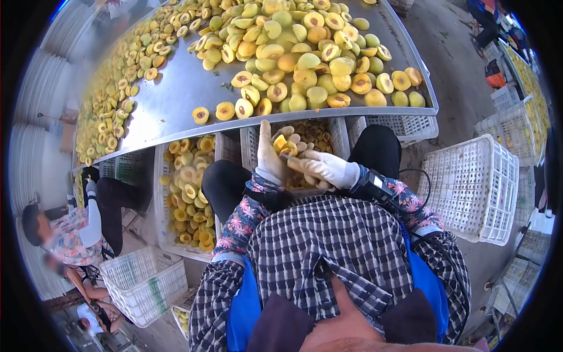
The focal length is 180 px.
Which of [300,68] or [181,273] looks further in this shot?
[181,273]

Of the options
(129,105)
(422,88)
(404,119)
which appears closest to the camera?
(422,88)

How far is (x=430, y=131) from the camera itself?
53.7 centimetres

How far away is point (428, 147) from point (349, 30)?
0.738 m

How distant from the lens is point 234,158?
76.2cm

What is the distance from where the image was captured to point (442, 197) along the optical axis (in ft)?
1.668

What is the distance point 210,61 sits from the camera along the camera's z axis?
486 mm

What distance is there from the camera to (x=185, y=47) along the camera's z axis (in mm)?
552

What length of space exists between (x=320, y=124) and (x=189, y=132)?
22.51 inches

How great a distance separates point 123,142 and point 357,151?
978mm

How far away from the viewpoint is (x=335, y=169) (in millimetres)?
340

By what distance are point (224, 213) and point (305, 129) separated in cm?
48.8

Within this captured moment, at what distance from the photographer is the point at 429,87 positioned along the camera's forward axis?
36.6cm

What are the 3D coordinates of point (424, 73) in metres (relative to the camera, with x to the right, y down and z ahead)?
(0.429, -0.292, 0.368)

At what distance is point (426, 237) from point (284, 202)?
1.028ft

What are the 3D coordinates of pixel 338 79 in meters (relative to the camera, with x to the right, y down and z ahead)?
(0.140, -0.232, 0.410)

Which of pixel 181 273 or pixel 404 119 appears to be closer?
pixel 404 119

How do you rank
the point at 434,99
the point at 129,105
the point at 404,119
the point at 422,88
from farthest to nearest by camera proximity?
the point at 404,119 → the point at 129,105 → the point at 422,88 → the point at 434,99

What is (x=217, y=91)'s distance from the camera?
0.505m

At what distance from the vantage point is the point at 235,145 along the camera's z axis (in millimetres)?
752

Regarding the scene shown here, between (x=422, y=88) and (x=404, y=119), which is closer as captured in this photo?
(x=422, y=88)

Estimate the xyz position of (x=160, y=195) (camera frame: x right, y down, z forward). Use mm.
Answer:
(-571, 123, 683)

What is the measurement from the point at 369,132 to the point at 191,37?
813 mm
